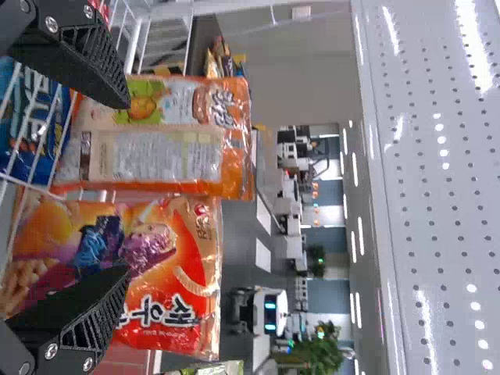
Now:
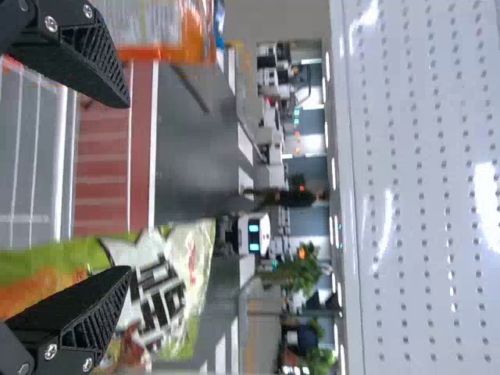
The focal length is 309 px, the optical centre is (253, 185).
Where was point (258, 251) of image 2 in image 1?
[274, 330]
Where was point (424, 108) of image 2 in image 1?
[475, 256]
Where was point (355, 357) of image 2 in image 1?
out of view
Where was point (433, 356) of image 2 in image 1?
out of view
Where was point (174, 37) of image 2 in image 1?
[214, 173]
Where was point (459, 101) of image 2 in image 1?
out of view
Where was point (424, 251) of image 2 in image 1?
out of view
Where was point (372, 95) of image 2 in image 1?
[415, 237]
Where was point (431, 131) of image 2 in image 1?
[486, 282]
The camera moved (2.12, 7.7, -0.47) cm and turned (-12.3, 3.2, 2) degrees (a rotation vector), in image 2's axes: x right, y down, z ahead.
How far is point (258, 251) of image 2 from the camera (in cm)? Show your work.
In image 1: (274, 330)
Lens distortion: small
With the camera's turn undone = (274, 330) rotated by (12.3, -3.2, -2) degrees = (259, 255)
Disparity in y = 255 - 251 = 4 px, too small to triangulate
Estimated depth: about 416.9 cm
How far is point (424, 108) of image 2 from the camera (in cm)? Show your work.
In image 1: (475, 256)
Lens distortion: small
With the camera's turn undone = (475, 256) rotated by (12.3, -3.2, -2) degrees = (446, 180)
Disparity in y = 180 - 108 = 72 px
Pixels from centre = 180 - 185 = -5 px
Depth = (focal length * move down - pixels from centre * move ahead) / disparity = (309 * 7.7 - (-5) * (-0.47)) / 72 = (2379.3 - 2.35) / 72 = 2376.95 / 72 = 33.0 cm
